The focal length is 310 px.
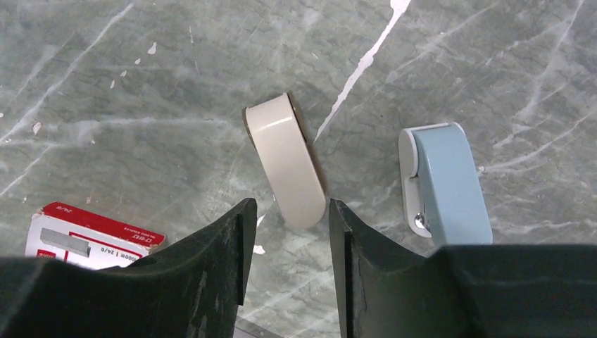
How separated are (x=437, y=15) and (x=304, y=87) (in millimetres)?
80

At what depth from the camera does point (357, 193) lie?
0.181 metres

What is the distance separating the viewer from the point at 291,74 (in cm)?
16.7

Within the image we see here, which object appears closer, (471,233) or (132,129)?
(471,233)

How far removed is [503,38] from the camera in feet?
0.535

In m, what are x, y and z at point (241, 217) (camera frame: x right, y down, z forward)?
(-0.025, 0.020, 0.122)

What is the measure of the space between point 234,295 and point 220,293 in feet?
0.070

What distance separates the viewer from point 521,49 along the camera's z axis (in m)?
0.164

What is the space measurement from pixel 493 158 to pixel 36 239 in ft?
0.871

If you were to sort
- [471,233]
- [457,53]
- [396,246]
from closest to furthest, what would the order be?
1. [396,246]
2. [471,233]
3. [457,53]

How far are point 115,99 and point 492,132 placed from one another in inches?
8.44

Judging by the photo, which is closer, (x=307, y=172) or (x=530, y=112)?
(x=307, y=172)

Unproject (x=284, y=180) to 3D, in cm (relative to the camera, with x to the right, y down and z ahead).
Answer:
(-0.9, 0.6, 13.9)

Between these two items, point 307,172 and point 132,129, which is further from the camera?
point 132,129

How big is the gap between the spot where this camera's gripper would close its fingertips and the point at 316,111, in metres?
0.056

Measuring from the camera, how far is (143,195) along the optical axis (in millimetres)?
182

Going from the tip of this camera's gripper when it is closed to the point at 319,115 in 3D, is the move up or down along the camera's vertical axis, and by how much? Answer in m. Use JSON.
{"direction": "up", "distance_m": 0.048}

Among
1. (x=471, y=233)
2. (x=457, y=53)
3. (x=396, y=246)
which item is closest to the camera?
(x=396, y=246)

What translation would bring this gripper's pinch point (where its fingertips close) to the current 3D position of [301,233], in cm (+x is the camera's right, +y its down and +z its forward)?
(0.4, 2.2, 3.7)

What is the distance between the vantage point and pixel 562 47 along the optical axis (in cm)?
16.4

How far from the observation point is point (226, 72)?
0.548ft

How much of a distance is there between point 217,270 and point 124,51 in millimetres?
141

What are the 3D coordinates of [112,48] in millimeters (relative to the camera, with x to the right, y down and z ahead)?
(-104, -65, 164)

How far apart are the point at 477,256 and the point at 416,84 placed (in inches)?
5.96

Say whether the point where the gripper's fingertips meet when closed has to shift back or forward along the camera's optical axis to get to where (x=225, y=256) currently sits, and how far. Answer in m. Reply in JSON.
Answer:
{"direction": "back", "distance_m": 0.051}

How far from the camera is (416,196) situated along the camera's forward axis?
172mm

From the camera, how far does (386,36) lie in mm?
163
